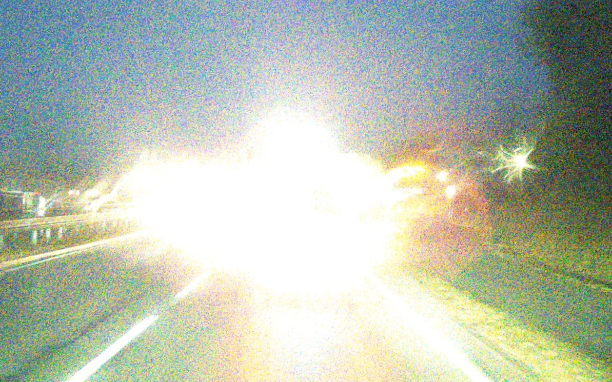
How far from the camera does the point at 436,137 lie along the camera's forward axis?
6933cm

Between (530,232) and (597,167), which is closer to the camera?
(597,167)

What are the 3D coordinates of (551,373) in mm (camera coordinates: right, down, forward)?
(2029, 1436, 6841)

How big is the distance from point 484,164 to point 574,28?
41922mm

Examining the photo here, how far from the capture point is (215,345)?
864 centimetres

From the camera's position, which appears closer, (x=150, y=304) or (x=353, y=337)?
(x=353, y=337)

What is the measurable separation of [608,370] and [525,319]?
10.1 feet

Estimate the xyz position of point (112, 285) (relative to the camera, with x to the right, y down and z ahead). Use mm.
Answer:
(-3228, 1500, 13801)

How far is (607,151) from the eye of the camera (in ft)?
97.0

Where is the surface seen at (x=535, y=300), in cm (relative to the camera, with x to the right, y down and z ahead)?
(326, 149, 1177)

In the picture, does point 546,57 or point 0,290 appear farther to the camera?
point 546,57

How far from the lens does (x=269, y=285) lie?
11.8 m

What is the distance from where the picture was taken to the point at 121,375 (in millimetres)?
7221

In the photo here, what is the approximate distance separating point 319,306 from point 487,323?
292 centimetres

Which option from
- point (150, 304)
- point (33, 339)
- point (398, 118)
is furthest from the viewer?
point (398, 118)

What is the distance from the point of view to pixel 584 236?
23856 millimetres

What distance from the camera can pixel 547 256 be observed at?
22.4 metres

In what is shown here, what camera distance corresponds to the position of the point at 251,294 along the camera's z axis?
11.7 m

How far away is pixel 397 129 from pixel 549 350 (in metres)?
71.3

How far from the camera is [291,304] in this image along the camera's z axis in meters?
11.7

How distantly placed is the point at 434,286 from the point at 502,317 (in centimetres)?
328

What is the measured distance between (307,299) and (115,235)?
671 inches

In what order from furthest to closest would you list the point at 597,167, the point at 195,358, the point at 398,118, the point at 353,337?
the point at 398,118 > the point at 597,167 > the point at 353,337 > the point at 195,358
